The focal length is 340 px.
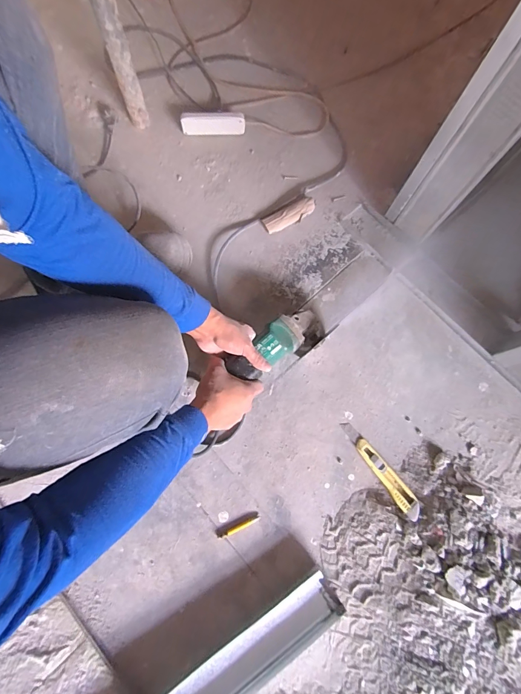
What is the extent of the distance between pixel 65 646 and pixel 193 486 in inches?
11.86

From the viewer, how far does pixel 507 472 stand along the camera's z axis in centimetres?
63.1

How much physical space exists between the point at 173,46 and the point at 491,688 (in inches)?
57.81

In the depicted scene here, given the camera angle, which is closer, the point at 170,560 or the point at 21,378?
the point at 21,378

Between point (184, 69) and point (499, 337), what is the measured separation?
0.968 metres

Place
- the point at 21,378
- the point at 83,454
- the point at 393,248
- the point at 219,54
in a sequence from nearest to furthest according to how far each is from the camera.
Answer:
the point at 21,378, the point at 83,454, the point at 393,248, the point at 219,54

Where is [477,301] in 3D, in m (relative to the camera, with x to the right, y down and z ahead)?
(0.448, -0.094, 0.701)

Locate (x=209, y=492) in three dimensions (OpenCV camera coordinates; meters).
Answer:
(-0.093, 0.264, 0.614)

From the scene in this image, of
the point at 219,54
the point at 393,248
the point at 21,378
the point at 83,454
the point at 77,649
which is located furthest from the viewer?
the point at 219,54

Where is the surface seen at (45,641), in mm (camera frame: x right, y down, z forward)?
(-342, 467, 538)

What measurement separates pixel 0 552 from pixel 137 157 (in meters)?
0.809

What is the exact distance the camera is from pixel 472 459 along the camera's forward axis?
2.079 ft

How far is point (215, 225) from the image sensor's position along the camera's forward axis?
74.2 centimetres

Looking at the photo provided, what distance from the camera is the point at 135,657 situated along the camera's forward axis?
53.9cm

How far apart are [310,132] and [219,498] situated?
2.700 ft

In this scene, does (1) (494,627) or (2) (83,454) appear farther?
(1) (494,627)

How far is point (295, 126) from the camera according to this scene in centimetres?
79.9

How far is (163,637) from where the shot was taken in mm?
550

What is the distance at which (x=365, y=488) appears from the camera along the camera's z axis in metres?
0.618

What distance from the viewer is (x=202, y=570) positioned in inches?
22.78

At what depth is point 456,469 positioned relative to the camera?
623 millimetres

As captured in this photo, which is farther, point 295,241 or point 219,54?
point 219,54

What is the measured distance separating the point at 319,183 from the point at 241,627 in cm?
86.0
